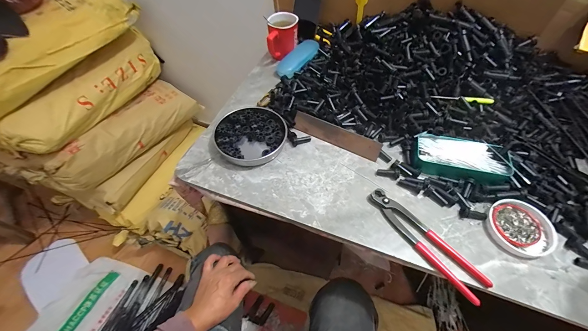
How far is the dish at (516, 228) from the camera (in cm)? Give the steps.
Endpoints: (485, 228), (555, 228)
True span ≈ 10.6 cm
Span in the image = 555 - 485 = 70 px
Focal length ≈ 260 px
Distance = focal length * true span / span in the image = 260 * 10.6 / 70 = 39.4 cm
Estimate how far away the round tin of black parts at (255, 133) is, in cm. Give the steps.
Endpoints: (213, 136), (287, 136)
True span ≈ 14.6 cm
Span in the image = 287 - 213 = 74 px
Distance = focal length * true span / span in the image = 260 * 14.6 / 74 = 51.3 cm
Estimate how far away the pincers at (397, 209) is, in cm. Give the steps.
Endpoints: (376, 188), (488, 288)
True span ≈ 22.6 cm
Span in the image = sqrt((488 - 376)^2 + (288 - 188)^2) = 150 px
Distance = focal length * true span / span in the image = 260 * 22.6 / 150 = 39.2 cm
